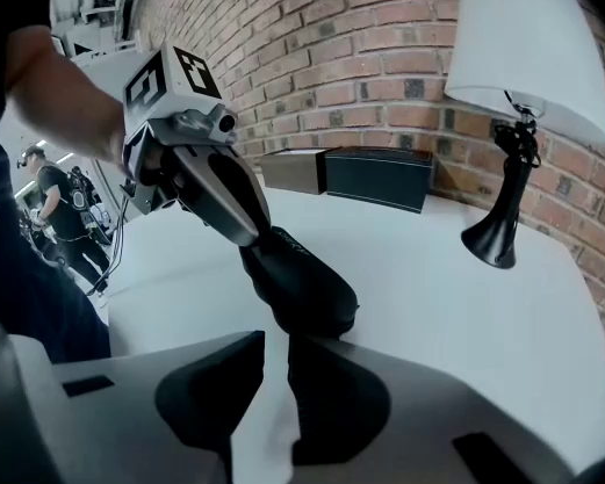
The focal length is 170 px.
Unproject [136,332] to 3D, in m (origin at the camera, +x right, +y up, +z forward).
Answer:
(-0.210, -0.117, 0.149)

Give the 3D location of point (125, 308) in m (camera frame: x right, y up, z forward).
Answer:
(-0.271, -0.103, 0.181)

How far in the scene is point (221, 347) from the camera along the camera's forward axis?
0.07 metres

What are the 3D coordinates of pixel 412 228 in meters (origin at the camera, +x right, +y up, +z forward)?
(0.180, 0.023, 0.265)

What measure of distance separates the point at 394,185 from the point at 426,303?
0.22 meters

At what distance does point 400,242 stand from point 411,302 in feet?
0.34

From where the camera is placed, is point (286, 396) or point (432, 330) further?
point (432, 330)

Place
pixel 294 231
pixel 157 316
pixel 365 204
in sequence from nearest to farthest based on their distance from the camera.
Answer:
pixel 157 316, pixel 294 231, pixel 365 204

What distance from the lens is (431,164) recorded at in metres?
0.24

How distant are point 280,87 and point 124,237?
2.272ft

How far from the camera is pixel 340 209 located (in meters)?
0.34

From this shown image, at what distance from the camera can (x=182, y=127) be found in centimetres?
10.5

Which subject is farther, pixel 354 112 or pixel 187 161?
pixel 354 112

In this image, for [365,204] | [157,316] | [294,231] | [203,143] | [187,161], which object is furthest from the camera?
[365,204]

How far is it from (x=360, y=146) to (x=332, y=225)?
0.25 meters

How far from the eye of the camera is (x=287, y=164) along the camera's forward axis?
421 mm

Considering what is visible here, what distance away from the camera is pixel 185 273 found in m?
0.24

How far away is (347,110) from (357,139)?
7.7 cm

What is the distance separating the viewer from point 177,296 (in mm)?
199

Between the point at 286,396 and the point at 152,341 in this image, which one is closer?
the point at 286,396

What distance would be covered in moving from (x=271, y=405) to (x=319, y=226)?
9.97 inches

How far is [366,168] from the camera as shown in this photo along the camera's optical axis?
318 millimetres

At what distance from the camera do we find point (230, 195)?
0.13 metres
